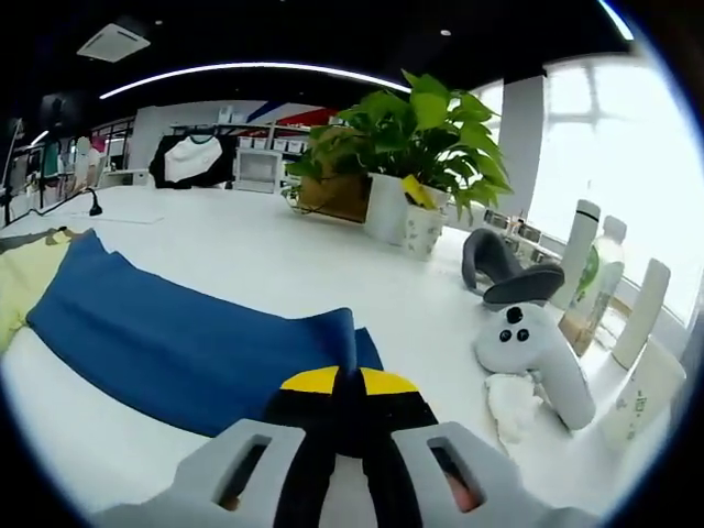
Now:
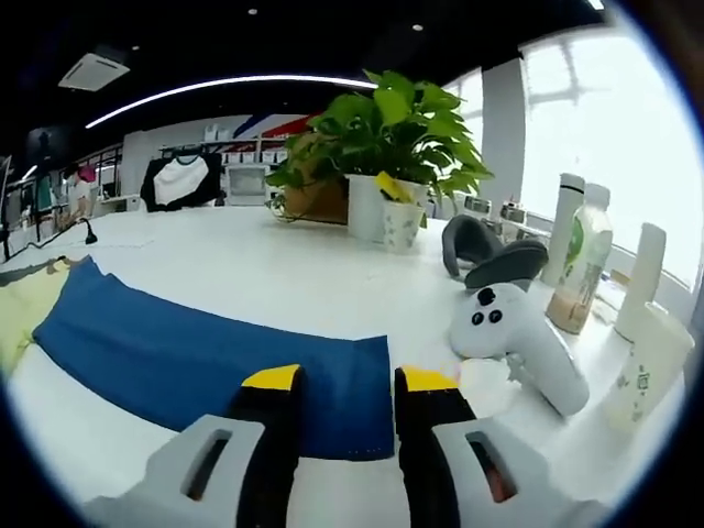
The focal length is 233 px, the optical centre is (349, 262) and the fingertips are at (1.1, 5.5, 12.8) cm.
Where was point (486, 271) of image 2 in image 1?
[507, 288]
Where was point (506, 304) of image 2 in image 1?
[533, 324]
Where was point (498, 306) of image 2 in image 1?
[526, 325]
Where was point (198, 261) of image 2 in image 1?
[213, 246]
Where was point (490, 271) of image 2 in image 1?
[511, 288]
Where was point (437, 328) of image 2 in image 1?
[462, 340]
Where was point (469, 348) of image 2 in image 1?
[496, 363]
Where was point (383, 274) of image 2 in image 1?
[403, 278]
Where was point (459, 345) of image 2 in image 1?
[486, 360]
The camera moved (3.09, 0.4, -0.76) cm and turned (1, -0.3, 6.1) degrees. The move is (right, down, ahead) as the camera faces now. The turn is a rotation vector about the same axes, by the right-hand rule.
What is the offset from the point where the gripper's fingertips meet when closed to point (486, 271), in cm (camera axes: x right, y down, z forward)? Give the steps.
Match in image 1: (507, 288)
Lens distortion: too large to triangulate
Depth ≈ 21.6 cm
Right of the camera ≈ 14.5 cm
Down from the camera ≈ 0.9 cm
Offset = (right, down, depth) - fingertips = (14.5, 0.9, 21.6) - (1.1, 5.5, 12.8) = (13.4, -4.6, 8.8) cm
Between the fingers? no
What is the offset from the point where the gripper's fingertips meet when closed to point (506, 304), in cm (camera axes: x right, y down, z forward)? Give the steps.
Match in image 1: (533, 324)
Lens distortion: too large to triangulate
Depth ≈ 13.4 cm
Right of the camera ≈ 11.0 cm
Down from the camera ≈ 2.9 cm
Offset = (right, down, depth) - fingertips = (11.0, 2.9, 13.4) - (1.1, 5.5, 12.8) = (9.9, -2.6, 0.6) cm
Between the fingers? no
